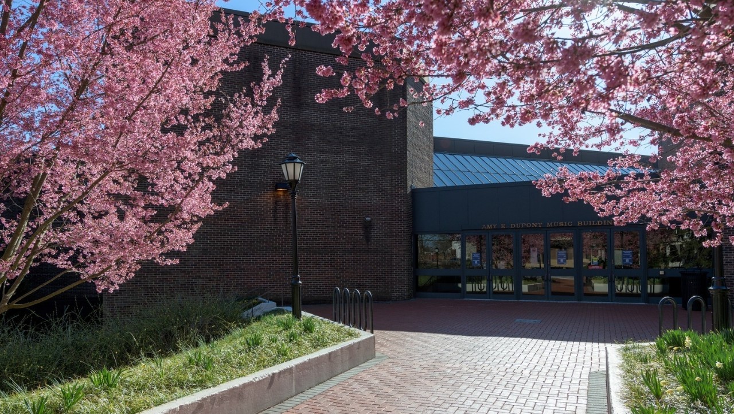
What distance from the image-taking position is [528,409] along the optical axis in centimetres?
580

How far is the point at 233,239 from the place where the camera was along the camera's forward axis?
16.8 meters

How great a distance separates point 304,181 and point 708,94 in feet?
47.9

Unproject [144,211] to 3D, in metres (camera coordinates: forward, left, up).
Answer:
(7.55, 2.94, -0.05)

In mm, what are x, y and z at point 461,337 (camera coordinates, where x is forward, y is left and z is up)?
(10594, -1763, -2418)

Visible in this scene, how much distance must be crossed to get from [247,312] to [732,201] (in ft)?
28.3

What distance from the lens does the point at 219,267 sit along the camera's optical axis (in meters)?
16.5

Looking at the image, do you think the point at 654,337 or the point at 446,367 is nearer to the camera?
the point at 446,367

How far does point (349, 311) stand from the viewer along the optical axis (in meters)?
9.63

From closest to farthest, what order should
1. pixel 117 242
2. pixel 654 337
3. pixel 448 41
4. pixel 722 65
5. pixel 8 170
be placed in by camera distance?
1. pixel 448 41
2. pixel 722 65
3. pixel 8 170
4. pixel 117 242
5. pixel 654 337

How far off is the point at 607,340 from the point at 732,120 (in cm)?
613

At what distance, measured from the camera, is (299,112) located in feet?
58.2

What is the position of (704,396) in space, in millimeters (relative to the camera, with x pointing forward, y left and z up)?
(4156, -2459, -1379)

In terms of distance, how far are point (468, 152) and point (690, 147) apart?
23.7 metres

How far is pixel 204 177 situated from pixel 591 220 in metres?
12.9

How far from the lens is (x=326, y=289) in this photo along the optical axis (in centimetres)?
1770

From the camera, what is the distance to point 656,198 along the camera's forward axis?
7699 millimetres

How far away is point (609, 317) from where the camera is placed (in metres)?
13.3

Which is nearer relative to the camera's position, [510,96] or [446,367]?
[510,96]

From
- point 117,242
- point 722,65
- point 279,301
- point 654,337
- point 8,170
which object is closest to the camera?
point 722,65

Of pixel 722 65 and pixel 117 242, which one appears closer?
pixel 722 65

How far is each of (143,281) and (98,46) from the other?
1077 centimetres

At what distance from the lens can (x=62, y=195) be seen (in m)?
7.09
